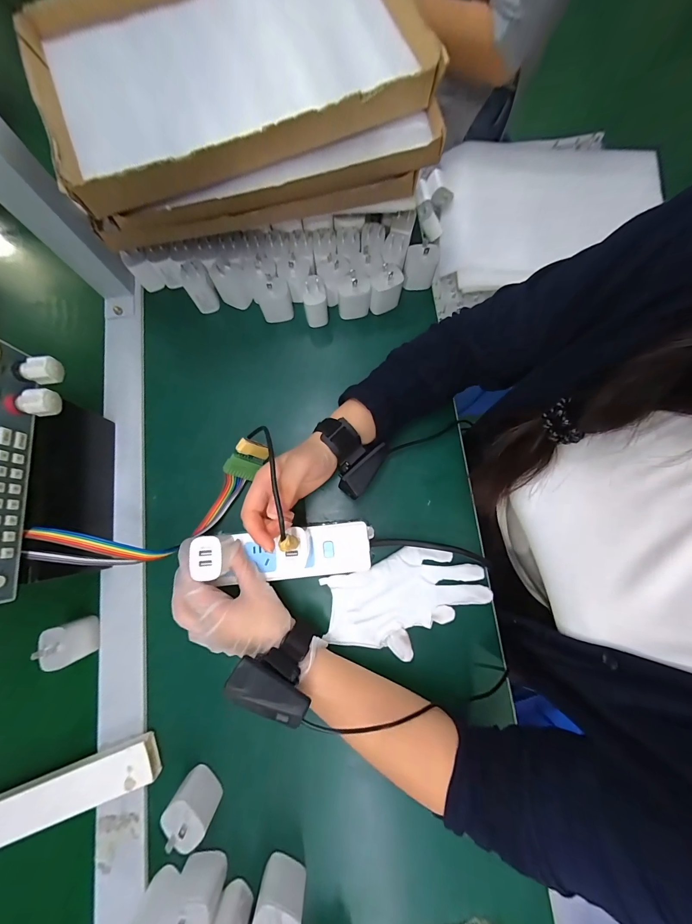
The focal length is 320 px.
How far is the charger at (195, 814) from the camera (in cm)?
32.0
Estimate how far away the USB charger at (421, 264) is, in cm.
42.6
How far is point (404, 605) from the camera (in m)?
0.356
